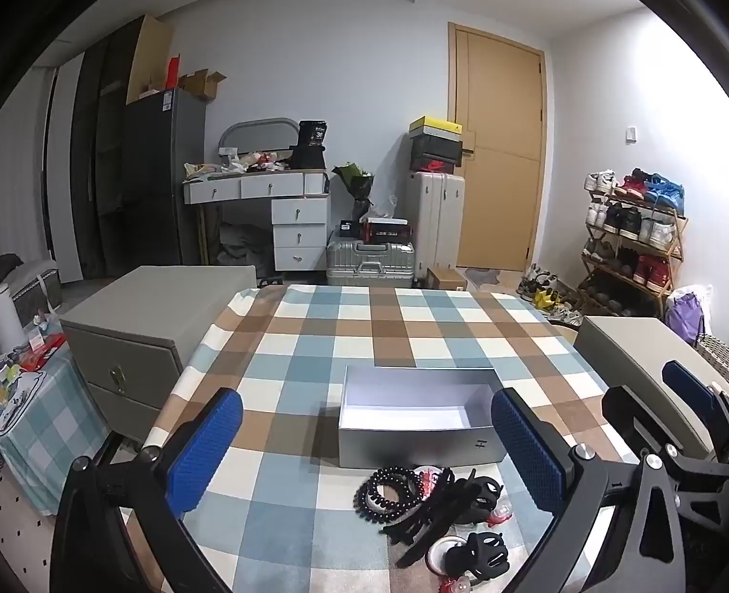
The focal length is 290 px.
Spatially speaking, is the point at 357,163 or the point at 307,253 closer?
the point at 307,253

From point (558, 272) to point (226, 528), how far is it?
2.532 m

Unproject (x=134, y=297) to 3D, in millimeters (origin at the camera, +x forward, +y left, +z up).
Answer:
(506, 514, 5)

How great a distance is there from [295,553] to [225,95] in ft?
8.355

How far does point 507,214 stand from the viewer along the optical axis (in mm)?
2173

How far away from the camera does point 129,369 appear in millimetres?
407

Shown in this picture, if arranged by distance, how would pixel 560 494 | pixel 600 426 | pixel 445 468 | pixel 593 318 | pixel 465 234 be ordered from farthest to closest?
pixel 465 234 > pixel 593 318 > pixel 600 426 > pixel 445 468 > pixel 560 494

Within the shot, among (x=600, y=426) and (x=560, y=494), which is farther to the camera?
(x=600, y=426)

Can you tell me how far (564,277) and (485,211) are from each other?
83.8 cm

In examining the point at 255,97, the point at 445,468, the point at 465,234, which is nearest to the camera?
the point at 445,468

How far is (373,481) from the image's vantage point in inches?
9.21

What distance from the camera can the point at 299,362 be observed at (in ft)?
1.400

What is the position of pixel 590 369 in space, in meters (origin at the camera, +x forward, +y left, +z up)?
(0.406, -0.415, -0.130)

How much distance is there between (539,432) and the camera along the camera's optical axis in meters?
0.071

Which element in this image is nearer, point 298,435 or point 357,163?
point 298,435

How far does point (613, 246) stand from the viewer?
1.248 meters

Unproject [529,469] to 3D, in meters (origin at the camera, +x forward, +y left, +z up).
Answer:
(0.069, -0.052, -0.053)

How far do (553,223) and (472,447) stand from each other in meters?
2.463

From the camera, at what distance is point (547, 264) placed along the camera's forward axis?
2.162 meters

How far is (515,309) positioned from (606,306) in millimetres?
1139

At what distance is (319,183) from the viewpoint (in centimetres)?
165.2

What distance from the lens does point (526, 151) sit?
1.949 metres

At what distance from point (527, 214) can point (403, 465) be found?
8.233 ft
